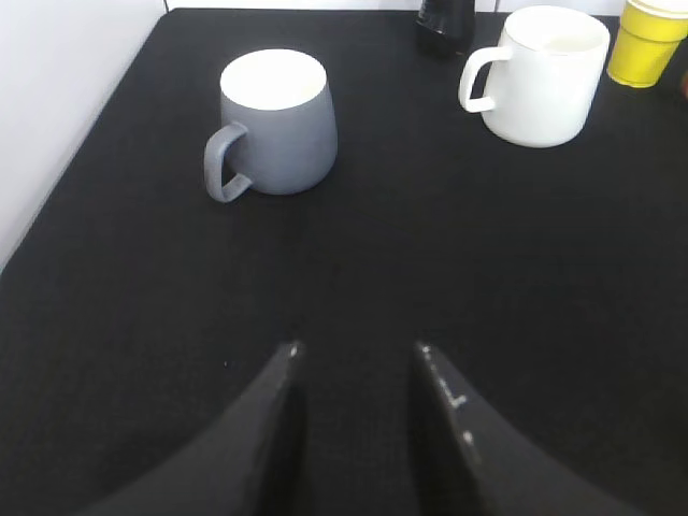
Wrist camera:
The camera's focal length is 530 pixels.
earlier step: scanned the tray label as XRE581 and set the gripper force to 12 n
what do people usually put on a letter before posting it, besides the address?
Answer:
a postage stamp
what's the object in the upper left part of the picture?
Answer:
it's a grey mug with a handle.
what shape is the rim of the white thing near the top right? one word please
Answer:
round
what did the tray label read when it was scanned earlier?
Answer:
the tray label read XRE581.
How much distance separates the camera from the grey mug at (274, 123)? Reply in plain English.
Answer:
36.9 cm.
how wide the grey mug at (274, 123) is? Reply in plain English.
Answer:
That'd be about 8.7 cm.
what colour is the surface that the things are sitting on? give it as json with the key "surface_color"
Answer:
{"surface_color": "black"}
